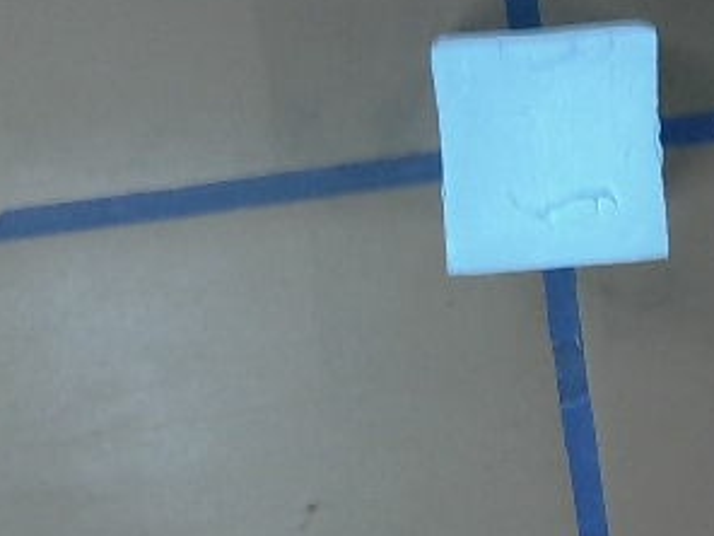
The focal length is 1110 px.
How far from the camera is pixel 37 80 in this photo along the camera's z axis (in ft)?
1.198

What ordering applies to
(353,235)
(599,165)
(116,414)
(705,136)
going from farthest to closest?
(116,414)
(353,235)
(705,136)
(599,165)

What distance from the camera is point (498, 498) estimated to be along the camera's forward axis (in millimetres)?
381

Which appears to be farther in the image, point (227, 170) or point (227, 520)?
point (227, 520)

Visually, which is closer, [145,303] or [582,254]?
[582,254]

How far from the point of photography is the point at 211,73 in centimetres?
35.6

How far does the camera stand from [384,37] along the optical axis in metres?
0.345

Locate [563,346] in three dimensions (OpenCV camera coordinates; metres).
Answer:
(0.068, 0.026, 0.364)

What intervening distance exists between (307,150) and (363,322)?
0.059 metres

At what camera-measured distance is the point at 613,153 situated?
0.287 metres

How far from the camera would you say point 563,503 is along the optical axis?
0.378 meters

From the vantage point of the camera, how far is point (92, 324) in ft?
1.262

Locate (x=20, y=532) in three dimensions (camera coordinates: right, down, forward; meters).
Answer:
(-0.113, 0.090, 0.409)

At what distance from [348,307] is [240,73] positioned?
8.3 cm

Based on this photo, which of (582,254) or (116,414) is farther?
(116,414)

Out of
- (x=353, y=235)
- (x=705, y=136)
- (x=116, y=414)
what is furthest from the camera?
(x=116, y=414)

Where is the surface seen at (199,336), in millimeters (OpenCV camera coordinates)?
(-51, 22, 380)

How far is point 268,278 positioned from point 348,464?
0.069 m

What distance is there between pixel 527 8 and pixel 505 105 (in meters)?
0.062

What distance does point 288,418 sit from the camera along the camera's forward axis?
1.260ft

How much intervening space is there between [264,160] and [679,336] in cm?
14.6

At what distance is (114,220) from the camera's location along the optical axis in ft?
1.226

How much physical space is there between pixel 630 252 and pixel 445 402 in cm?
10.4
